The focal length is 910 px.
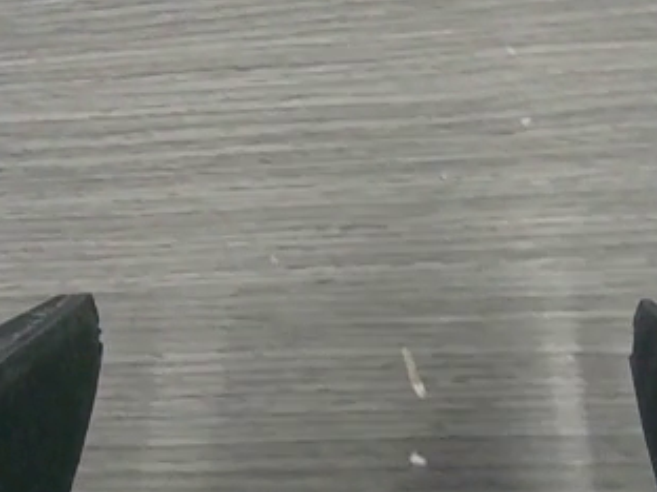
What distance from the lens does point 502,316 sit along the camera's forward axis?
19.1 centimetres

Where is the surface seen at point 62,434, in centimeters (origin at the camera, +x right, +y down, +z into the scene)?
(-3.9, 2.7, 13.6)

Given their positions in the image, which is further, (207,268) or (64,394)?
(207,268)

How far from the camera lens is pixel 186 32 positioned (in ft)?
0.757

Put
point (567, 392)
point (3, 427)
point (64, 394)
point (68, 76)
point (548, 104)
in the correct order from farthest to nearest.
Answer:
point (68, 76) > point (548, 104) > point (567, 392) > point (64, 394) > point (3, 427)

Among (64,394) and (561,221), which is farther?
(561,221)

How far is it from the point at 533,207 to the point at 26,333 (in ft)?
0.372

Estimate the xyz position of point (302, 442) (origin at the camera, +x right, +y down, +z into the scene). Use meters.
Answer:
(-0.005, 0.040, 0.189)

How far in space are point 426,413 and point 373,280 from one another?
3.1 centimetres

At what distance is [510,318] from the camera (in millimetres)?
190

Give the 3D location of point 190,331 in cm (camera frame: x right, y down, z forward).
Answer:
(-3.0, 1.8, 20.2)

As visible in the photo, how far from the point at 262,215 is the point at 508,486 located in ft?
0.263

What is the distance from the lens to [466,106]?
0.210 m

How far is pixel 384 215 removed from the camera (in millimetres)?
204

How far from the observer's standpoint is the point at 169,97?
0.736ft

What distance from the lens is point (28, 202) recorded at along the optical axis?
0.221m

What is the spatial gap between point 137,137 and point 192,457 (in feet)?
0.257

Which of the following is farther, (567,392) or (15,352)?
(567,392)

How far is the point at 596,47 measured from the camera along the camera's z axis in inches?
8.23

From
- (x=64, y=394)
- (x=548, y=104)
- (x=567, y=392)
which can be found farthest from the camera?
(x=548, y=104)

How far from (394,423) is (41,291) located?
0.087 meters

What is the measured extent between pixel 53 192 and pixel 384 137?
0.080m

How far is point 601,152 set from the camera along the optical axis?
20.0cm
